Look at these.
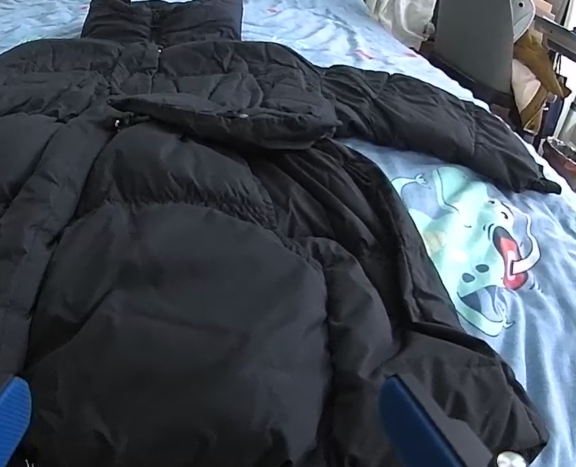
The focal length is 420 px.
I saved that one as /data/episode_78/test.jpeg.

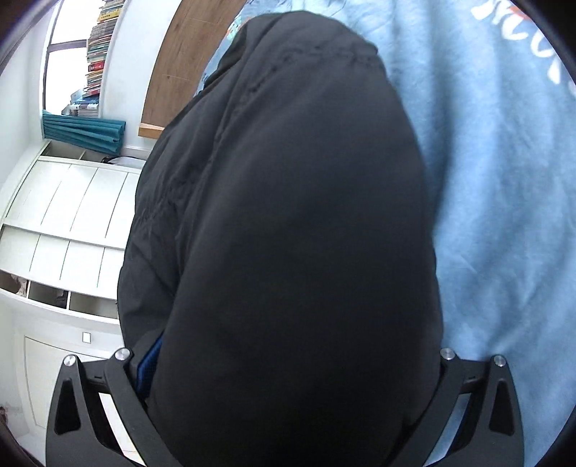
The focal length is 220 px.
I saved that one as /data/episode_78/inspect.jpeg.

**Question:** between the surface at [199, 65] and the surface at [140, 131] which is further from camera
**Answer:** surface at [140, 131]

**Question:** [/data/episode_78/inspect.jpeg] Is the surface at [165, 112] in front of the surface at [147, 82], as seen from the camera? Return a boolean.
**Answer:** False

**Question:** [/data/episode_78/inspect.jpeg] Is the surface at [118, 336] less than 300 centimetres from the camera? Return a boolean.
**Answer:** True

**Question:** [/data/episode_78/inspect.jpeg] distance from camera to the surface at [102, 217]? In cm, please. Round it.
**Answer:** 112

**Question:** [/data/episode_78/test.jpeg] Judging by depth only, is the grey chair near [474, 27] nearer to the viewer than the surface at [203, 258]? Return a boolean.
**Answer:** False

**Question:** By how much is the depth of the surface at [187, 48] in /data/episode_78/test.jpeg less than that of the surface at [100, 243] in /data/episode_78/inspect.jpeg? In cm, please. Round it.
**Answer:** 50

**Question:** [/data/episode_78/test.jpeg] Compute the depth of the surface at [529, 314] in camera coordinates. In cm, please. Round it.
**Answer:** 34

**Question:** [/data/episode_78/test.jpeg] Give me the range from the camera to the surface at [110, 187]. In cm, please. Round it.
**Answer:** 26

